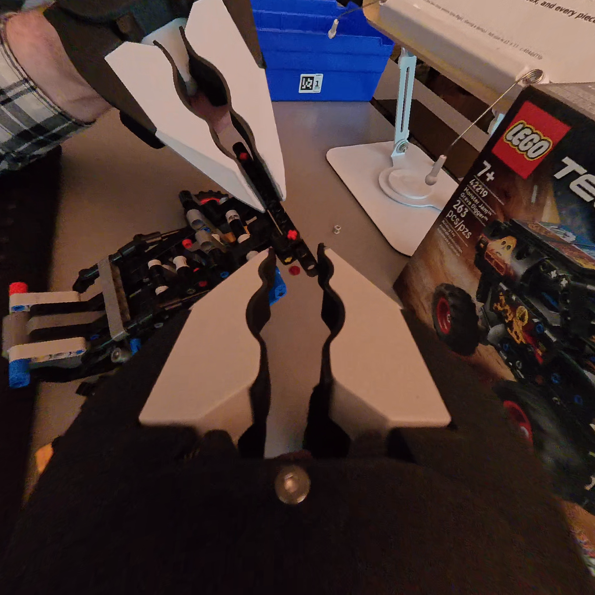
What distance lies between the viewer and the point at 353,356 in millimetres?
79

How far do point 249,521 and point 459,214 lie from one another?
227mm

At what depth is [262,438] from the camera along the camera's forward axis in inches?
8.65

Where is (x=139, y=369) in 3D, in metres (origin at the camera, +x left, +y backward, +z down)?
(0.039, -0.075, 0.018)

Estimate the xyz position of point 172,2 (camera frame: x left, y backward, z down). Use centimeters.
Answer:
(6.2, -13.8, -14.7)

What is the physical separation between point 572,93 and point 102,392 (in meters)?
0.242

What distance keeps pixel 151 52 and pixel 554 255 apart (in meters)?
0.232

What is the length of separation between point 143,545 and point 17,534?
0.022 metres

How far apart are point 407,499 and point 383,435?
0.050 ft

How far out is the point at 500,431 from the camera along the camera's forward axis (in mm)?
63

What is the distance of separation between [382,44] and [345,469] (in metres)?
0.621

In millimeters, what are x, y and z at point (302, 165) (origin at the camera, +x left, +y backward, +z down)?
(-7, -407, -188)

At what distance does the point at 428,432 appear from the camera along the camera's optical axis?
0.063 metres

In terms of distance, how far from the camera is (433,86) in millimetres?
1915

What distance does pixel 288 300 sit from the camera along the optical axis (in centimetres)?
28.6

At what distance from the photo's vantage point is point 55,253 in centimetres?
28.0

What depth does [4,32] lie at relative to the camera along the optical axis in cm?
18.9

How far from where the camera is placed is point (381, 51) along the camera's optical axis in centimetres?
47.0
